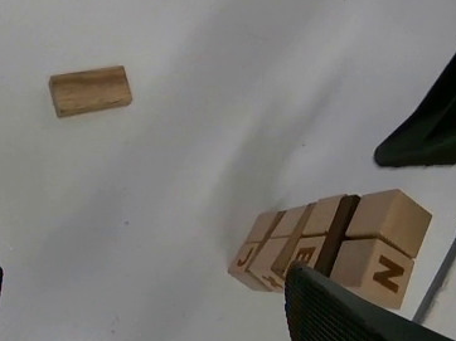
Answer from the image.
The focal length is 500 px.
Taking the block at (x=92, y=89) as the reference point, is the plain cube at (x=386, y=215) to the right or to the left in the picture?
right

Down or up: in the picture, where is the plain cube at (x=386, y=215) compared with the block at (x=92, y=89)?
down

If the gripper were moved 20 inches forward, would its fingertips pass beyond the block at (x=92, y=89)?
Yes

